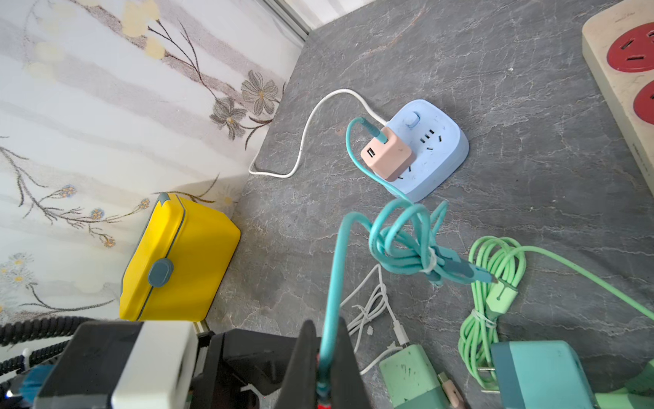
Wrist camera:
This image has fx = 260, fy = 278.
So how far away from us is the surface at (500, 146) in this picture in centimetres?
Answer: About 25.8 centimeters.
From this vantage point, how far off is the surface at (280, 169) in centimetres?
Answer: About 54.7 centimeters.
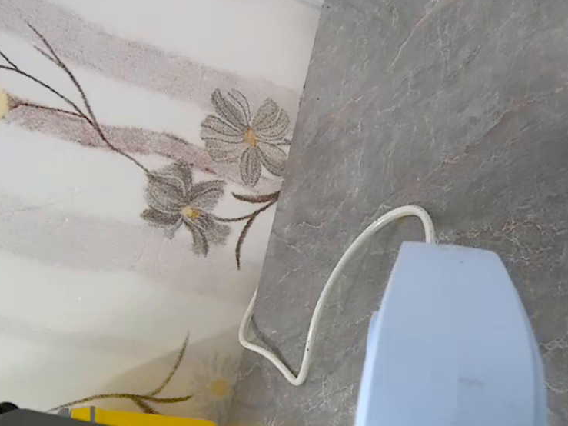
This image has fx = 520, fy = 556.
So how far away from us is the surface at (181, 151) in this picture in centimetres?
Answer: About 65.6 centimeters.
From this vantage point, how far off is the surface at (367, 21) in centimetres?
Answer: About 48.6 centimeters.
